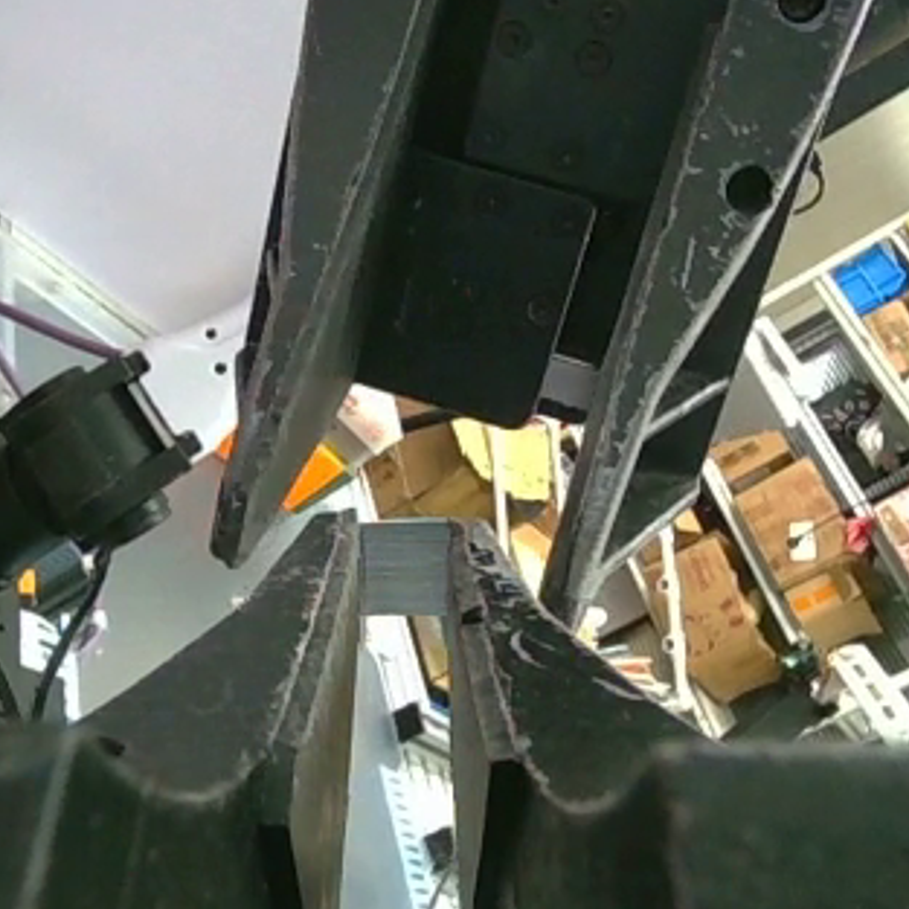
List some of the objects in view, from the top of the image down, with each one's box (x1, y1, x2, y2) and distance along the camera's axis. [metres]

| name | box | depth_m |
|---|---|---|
| cardboard box | [738, 459, 854, 590] | 4.070 |
| cardboard box | [642, 537, 781, 700] | 3.872 |
| cardboard box | [787, 569, 883, 653] | 3.913 |

